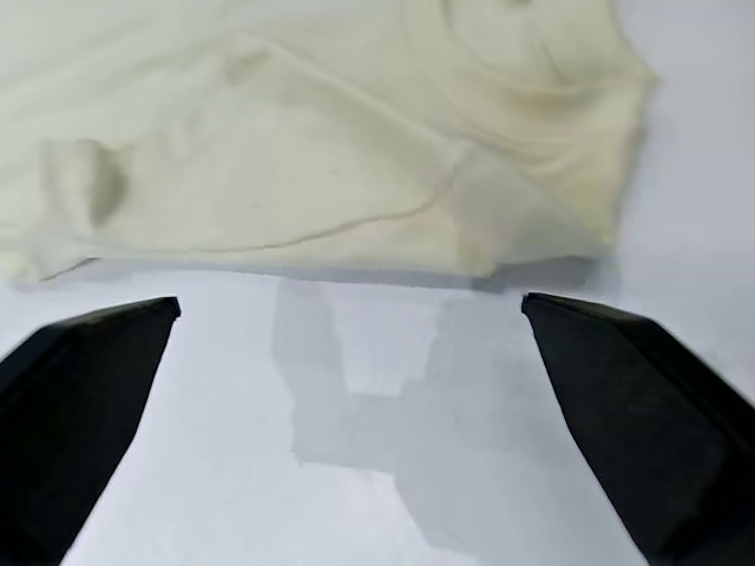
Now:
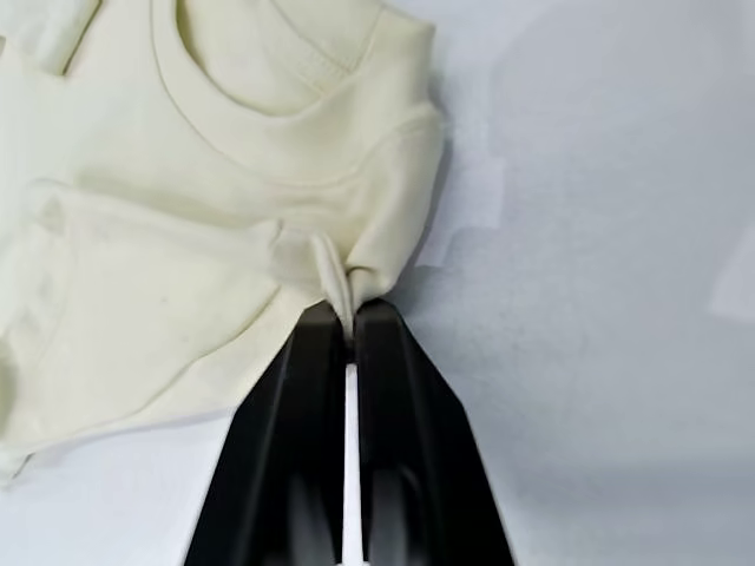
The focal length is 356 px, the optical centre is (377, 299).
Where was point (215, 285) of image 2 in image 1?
[375, 207]
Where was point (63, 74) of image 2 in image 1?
out of view
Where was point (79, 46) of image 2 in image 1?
out of view
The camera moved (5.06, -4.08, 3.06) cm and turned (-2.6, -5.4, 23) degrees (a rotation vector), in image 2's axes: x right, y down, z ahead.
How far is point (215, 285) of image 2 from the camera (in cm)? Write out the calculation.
Same point in image 1: (375, 207)
Lens distortion: small
Corrected for the turn = (375, 207) rotated by (2.6, 5.4, -23) degrees = (368, 192)
Shift in x = 368 - 215 = 153 px
Pixels from centre = 368 - 377 = -9 px
Depth = (focal length × move right - pixels from centre × move ahead) / shift = (356 × 5.06 - (-9) × 3.06) / 153 = (1801.36 - (-27.54)) / 153 = 1828.9 / 153 = 12.0 cm
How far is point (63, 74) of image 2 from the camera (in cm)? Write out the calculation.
Same point in image 1: out of view, so can't triangulate
Estimated depth ≈ 16.8 cm
